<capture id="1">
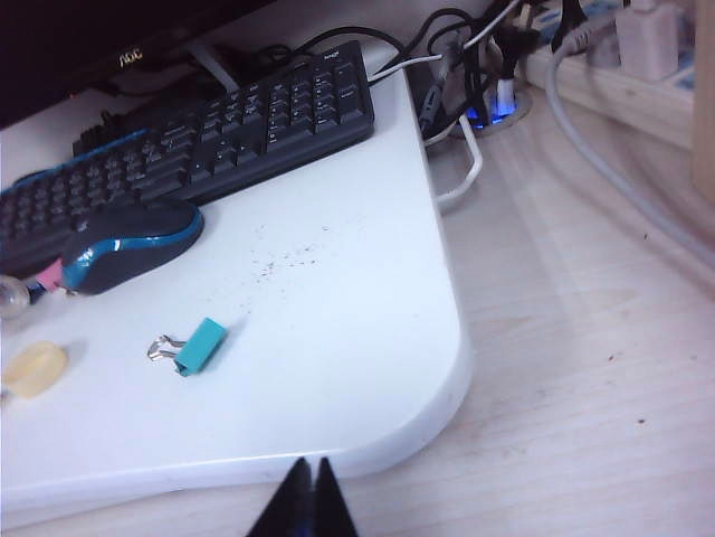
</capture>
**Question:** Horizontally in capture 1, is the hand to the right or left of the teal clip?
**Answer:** right

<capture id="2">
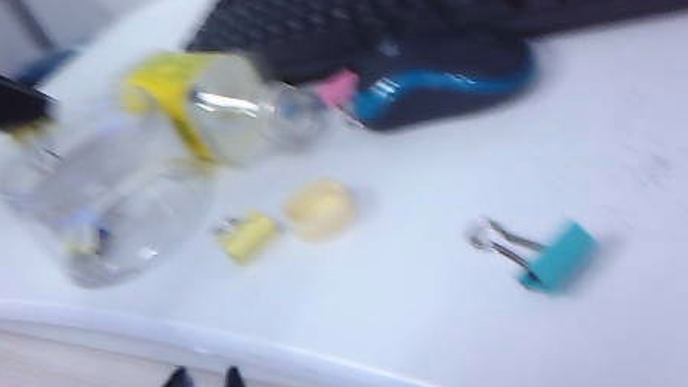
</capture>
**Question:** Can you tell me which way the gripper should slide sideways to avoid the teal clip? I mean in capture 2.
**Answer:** left

